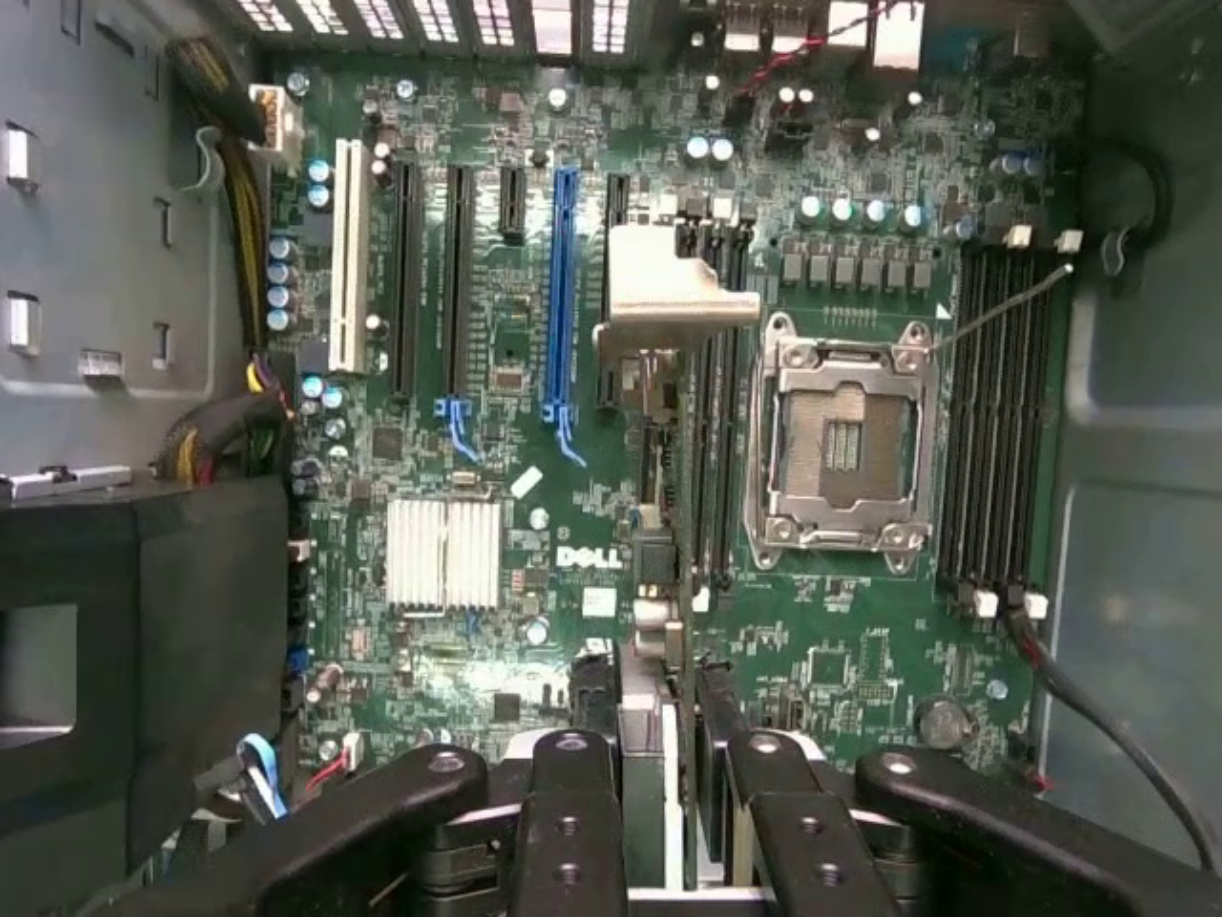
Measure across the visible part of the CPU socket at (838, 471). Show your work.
True span: about 8.3 cm
Edge pixels: (835, 548), (844, 340)
Span in the image = sqrt((844 - 835)^2 + (548 - 340)^2) = 208 px
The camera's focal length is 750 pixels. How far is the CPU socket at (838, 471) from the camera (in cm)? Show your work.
Depth = focal length * true span / span in the image = 750 * 8.3 / 208 = 29.9 cm
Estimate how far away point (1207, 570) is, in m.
0.233
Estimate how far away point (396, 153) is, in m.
0.289
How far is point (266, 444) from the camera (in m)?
0.260
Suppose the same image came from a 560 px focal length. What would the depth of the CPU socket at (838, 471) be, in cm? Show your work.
Depth = focal length * true span / span in the image = 560 * 8.3 / 208 = 22.3 cm
